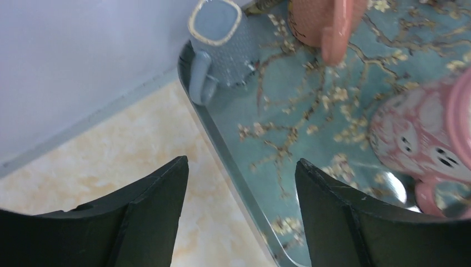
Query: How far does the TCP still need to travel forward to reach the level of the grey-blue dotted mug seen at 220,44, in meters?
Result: Close to 0.101 meters.
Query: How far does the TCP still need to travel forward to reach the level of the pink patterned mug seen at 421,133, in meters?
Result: Close to 0.030 meters.
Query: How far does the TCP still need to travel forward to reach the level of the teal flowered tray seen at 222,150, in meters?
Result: Close to 0.078 meters.
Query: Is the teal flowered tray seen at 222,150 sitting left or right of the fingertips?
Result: The teal flowered tray seen at 222,150? left.
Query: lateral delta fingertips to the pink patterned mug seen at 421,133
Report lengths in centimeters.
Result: It's 13.2 centimeters right.
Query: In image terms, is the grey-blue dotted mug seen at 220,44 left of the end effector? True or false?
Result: true
